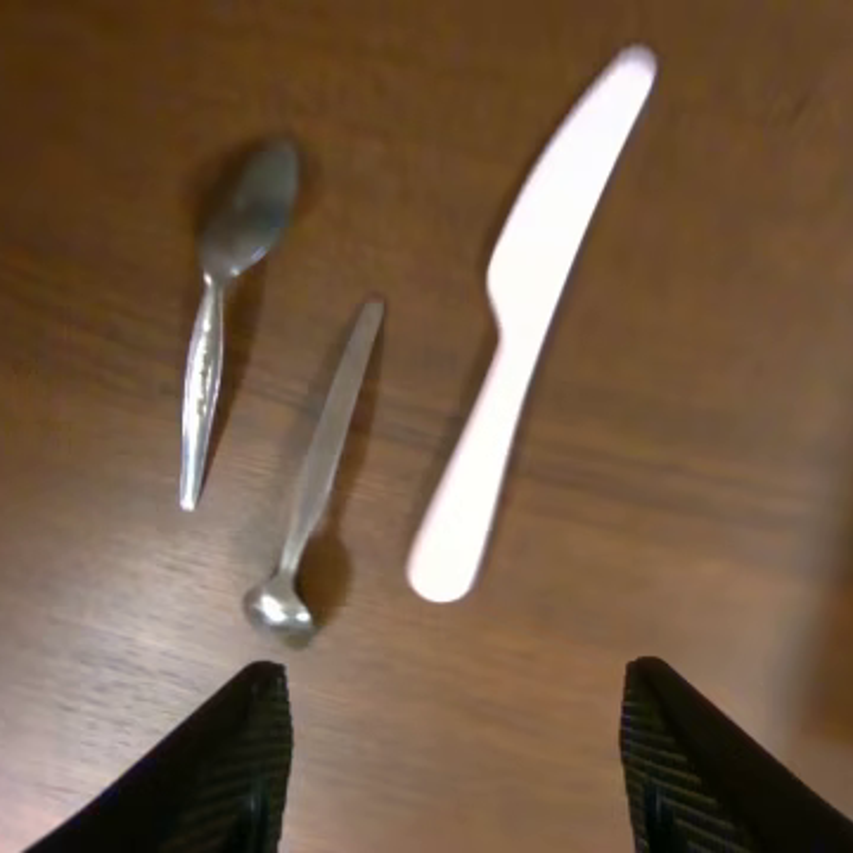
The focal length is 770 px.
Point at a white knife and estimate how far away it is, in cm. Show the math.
Position in the image: (531, 257)
Edges: (419, 596), (609, 65)
Span in the image = √((609 - 419)² + (596 - 65)²) = 564 px
True span ≈ 17.1 cm
Depth = focal length × true span / span in the image = 770 × 17.1 / 564 = 23.3 cm
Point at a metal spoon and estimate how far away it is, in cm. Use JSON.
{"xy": [278, 612], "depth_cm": 27.7}
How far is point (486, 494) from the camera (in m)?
0.24
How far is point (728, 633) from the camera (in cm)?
24.5
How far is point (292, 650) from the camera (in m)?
0.28
